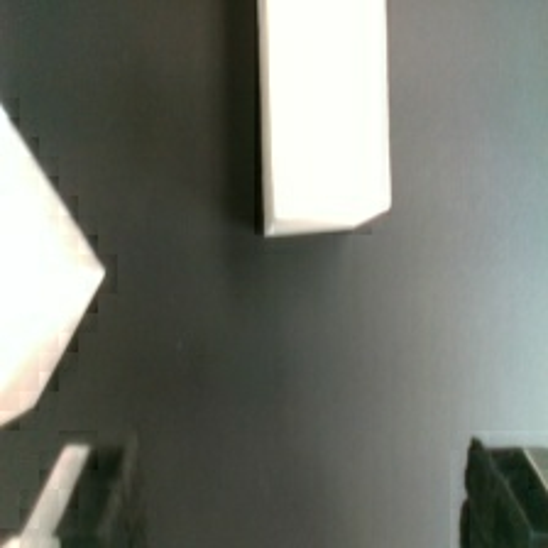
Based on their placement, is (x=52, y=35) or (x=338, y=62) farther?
(x=52, y=35)

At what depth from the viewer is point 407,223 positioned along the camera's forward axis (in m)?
0.133

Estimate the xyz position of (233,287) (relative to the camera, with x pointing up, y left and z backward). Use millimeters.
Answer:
(-3, 14, -125)

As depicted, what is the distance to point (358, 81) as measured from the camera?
9.8 cm

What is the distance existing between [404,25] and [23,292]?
4.86 inches

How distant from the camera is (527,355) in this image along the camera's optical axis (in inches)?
5.38

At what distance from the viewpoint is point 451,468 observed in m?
0.132

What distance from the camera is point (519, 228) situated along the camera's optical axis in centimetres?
13.8

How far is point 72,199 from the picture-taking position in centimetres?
11.9

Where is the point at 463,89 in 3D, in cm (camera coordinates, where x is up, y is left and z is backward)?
(3.6, -6.5, -13.6)

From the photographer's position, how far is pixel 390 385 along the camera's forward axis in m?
0.130

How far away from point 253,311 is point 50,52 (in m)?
0.077

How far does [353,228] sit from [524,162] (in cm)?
6.5

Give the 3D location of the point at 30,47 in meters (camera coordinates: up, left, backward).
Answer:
(0.038, 0.076, -0.119)

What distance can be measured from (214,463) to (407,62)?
0.100 metres

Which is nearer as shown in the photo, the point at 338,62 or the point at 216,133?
the point at 338,62

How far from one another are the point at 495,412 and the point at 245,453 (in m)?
0.087

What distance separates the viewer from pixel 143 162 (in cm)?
12.2

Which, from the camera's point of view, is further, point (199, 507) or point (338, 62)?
point (199, 507)

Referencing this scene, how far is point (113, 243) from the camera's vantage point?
120 millimetres

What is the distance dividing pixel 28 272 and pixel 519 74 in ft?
0.522
